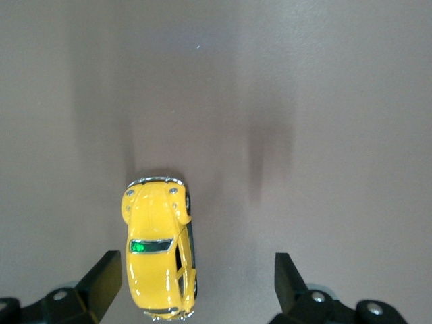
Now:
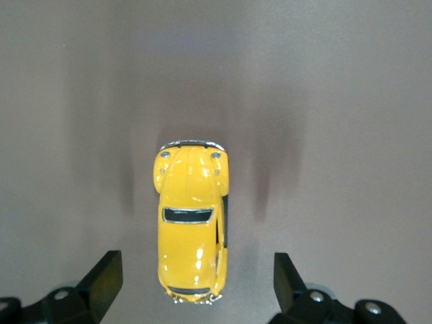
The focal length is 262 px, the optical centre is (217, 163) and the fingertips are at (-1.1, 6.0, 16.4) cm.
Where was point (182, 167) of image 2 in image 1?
[144, 204]
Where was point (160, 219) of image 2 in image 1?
[128, 250]
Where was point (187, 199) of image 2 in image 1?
[150, 231]
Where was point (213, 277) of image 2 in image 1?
[178, 298]
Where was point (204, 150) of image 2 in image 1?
[164, 186]
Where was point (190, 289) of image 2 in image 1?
[161, 310]
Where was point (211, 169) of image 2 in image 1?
[169, 203]
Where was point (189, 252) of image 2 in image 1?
[155, 278]
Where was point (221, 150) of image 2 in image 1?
[178, 185]
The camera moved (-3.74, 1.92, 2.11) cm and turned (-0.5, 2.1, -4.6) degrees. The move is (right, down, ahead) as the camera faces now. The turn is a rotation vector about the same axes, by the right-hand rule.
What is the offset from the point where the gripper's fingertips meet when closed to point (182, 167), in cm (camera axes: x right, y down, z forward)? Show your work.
In image 1: (144, 204)
Lens distortion: small
Without the rotation = (144, 204) rotated by (0.5, -2.1, 4.6) degrees = (131, 196)
Disparity in x = 131 - 182 = -51 px
Pixels from centre = 131 - 217 = -86 px
Depth = (focal length × move right - pixels from centre × move ahead) / disparity = (262 × (-3.74) - (-86) × 2.11) / (-51) = (-979.88 - (-181.46)) / (-51) = -798.42 / (-51) = 15.7 cm
Right of the camera = (x - centre x) × depth / focal length = (182 - 217) × 15.7 / 262 = -2.1 cm
Down from the camera = (y - centre y) × depth / focal length = (167 - 163) × 15.7 / 262 = 0.2 cm
Offset = (right, down, depth) - fingertips = (-2.1, 0.2, 15.7) - (-1.1, 6.0, 16.4) = (-1.0, -5.8, -0.7) cm
Between the fingers? no
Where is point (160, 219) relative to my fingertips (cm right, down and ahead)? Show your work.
In image 1: (128, 250)
Lens distortion: small
Without the rotation = (128, 250) rotated by (0.5, -2.1, 4.6) degrees = (111, 241)
Disparity in x = 111 - 160 = -49 px
Pixels from centre = 111 - 217 = -106 px
Depth = (focal length × move right - pixels from centre × move ahead) / disparity = (262 × (-3.74) - (-106) × 2.11) / (-49) = (-979.88 - (-223.66)) / (-49) = -756.22 / (-49) = 15.4 cm
Right of the camera = (x - centre x) × depth / focal length = (160 - 217) × 15.4 / 262 = -3.4 cm
Down from the camera = (y - centre y) × depth / focal length = (219 - 163) × 15.4 / 262 = 3.3 cm
Offset = (right, down, depth) - fingertips = (-3.4, 3.3, 15.4) - (-1.1, 6.0, 16.4) = (-2.3, -2.7, -1.0) cm
Between the fingers? no
